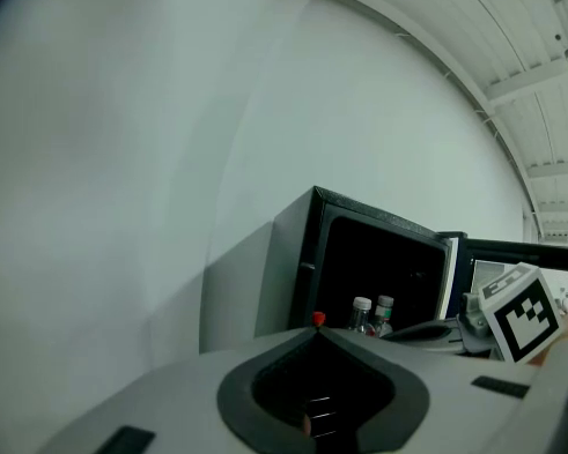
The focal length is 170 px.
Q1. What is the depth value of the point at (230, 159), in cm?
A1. The point at (230, 159) sits 55.8cm from the camera.

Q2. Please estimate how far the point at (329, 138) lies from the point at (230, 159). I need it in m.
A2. The point at (230, 159) lies at a distance from the point at (329, 138) of about 0.377m.

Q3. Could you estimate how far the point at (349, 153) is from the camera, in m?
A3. From the lens, the point at (349, 153) is about 0.652m away.

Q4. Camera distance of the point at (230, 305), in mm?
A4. The point at (230, 305) sits 538mm from the camera.

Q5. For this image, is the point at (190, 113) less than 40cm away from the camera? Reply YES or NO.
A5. NO.

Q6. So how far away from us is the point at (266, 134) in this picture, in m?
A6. From the lens, the point at (266, 134) is about 0.586m away.

